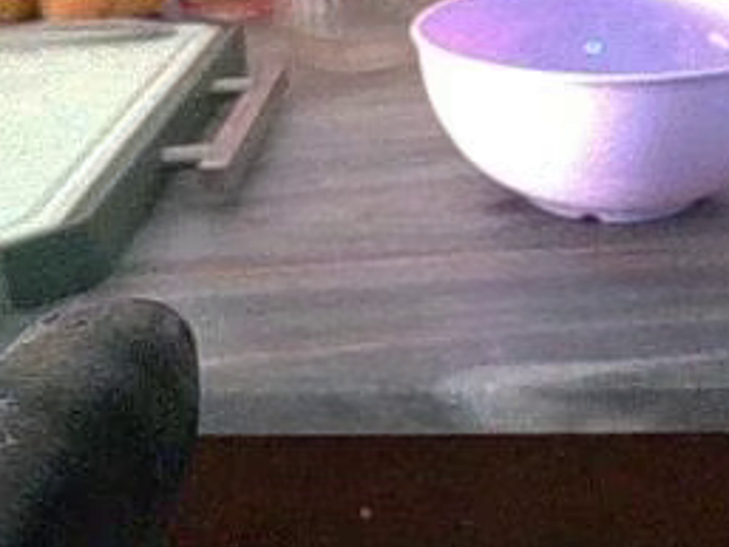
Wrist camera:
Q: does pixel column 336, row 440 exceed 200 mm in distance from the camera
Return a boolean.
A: true
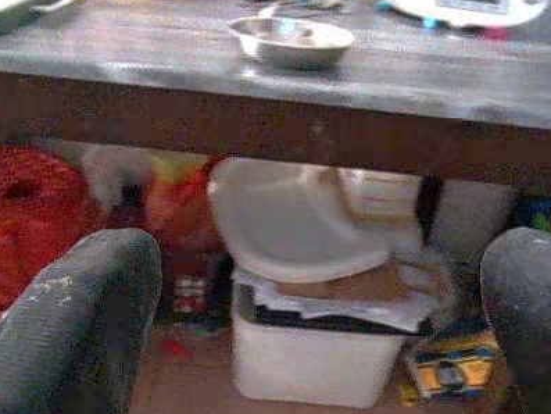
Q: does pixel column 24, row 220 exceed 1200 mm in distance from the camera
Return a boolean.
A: false
